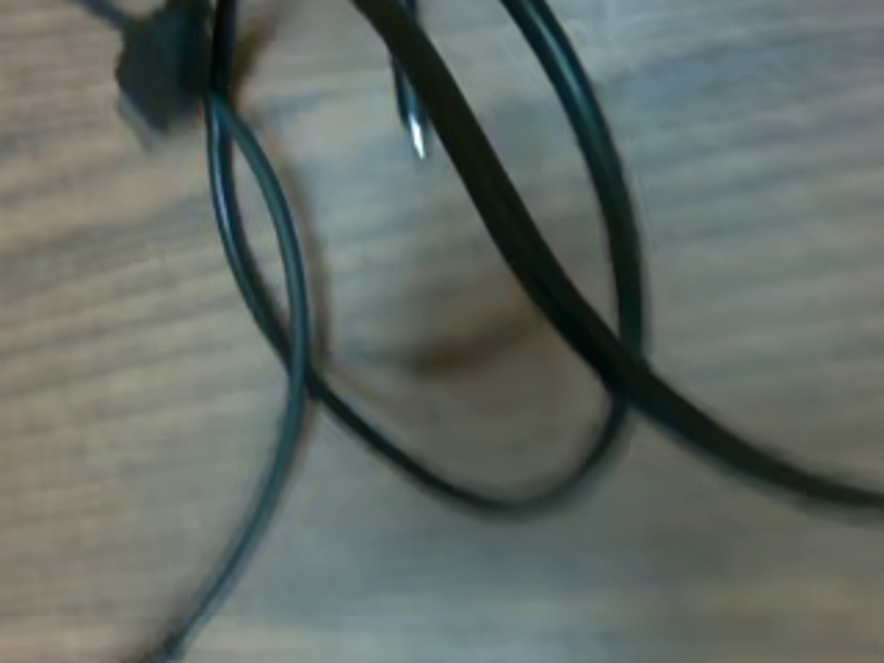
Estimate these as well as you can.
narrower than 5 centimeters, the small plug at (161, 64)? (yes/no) Yes
